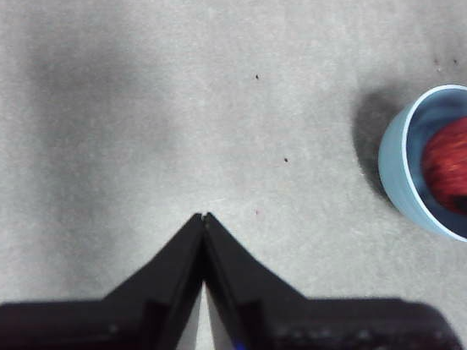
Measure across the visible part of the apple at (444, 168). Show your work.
Physical size ≈ 6.4 cm
Edge pixels: (444, 127), (444, 206)
Apparent size = 206 − 127 = 79 px
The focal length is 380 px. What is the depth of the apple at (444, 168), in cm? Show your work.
Distance from the camera = focal length × physical size ÷ apparent size = 380 × 6.4 ÷ 79 = 30.8 cm
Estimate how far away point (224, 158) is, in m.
0.294
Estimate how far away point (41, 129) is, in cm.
26.3
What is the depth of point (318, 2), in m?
0.348
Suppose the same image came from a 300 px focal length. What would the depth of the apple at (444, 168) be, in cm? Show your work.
Distance from the camera = focal length × physical size ÷ apparent size = 300 × 6.4 ÷ 79 = 24.3 cm
